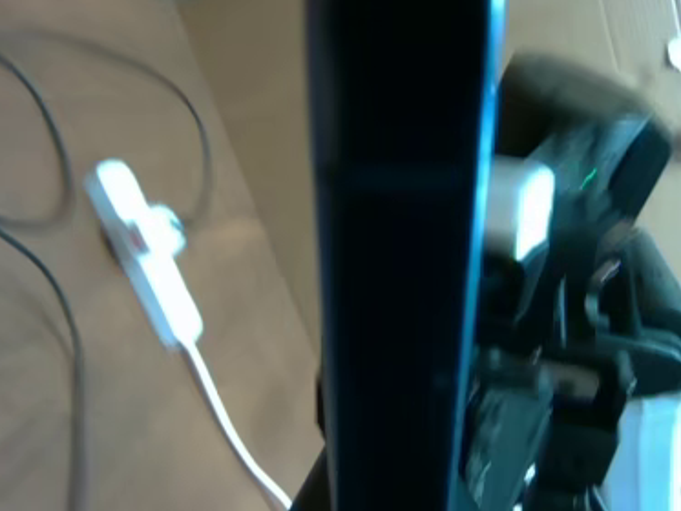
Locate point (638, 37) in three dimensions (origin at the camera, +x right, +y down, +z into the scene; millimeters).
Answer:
(448, -328, 851)

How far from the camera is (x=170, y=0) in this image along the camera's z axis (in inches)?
38.29

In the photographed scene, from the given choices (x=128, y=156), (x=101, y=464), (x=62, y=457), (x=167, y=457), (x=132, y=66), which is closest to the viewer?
(x=62, y=457)

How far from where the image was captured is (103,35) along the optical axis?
0.765 meters

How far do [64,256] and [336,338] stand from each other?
0.602 metres

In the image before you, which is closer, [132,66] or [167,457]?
[167,457]

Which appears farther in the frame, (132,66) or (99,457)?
(132,66)

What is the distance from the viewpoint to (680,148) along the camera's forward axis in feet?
2.899

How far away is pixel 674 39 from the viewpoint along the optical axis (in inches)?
33.14

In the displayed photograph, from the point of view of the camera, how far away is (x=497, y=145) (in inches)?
8.59

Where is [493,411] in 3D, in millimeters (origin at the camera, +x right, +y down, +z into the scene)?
(45, 45, 169)

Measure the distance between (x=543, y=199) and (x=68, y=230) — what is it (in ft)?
1.830

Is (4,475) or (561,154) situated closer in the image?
(561,154)

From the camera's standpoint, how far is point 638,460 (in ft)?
1.097

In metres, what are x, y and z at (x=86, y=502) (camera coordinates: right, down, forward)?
(-0.217, 0.213, 0.529)

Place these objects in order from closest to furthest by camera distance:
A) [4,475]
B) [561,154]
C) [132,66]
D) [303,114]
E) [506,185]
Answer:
[506,185], [561,154], [4,475], [132,66], [303,114]

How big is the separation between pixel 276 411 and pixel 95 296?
373 mm

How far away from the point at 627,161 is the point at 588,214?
25 mm

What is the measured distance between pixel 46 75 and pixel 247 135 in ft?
1.390

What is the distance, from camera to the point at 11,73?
0.599 m

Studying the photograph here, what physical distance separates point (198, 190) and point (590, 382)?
0.758m

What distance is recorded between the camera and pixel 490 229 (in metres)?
0.142

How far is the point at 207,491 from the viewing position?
68.8cm
